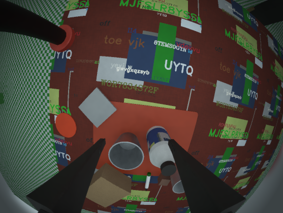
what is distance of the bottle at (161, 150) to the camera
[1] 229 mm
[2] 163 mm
1
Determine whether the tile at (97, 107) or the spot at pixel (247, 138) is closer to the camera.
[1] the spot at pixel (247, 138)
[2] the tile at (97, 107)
2
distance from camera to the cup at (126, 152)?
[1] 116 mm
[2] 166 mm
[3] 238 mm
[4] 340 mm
4
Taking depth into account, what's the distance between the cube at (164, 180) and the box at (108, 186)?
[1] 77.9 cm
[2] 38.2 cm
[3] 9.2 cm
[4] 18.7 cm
4
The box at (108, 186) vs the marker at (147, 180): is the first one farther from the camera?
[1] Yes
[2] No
2
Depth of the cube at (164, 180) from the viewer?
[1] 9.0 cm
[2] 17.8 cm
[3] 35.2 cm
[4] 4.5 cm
3
